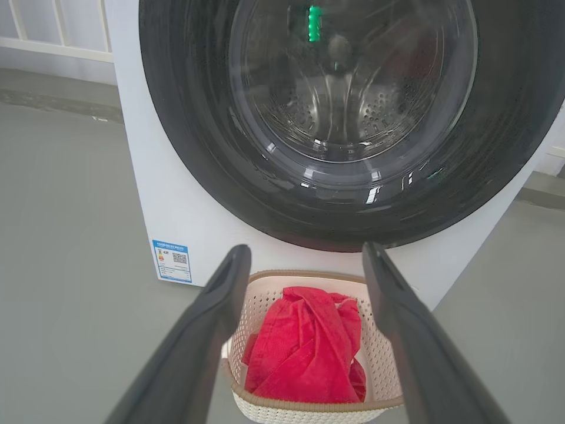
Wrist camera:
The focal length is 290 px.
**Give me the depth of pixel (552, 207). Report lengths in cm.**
About 125.6 centimeters.

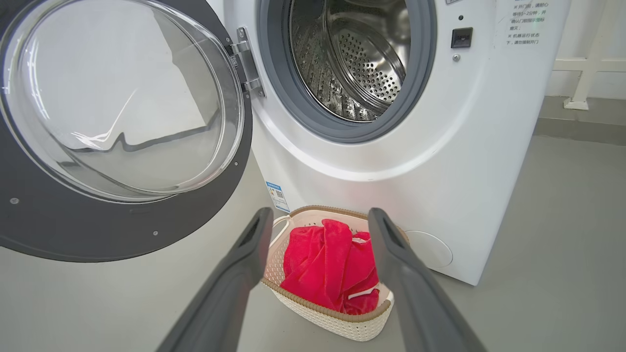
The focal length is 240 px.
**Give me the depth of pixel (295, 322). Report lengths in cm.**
About 53.0 centimeters.

